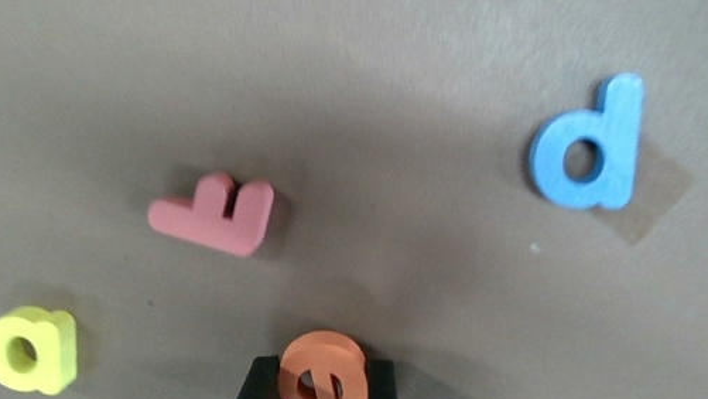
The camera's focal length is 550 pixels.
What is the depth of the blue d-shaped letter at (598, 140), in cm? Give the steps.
Actual size: about 2.5 cm
Endpoints: (538, 134), (637, 144)
Size in the image = sqrt((637 - 538)^2 + (144 - 134)^2) = 100 px
Depth = focal length * actual size / size in the image = 550 * 2.5 / 100 = 13.8 cm
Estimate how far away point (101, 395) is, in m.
0.171
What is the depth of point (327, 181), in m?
0.151
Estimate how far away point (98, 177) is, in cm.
15.7
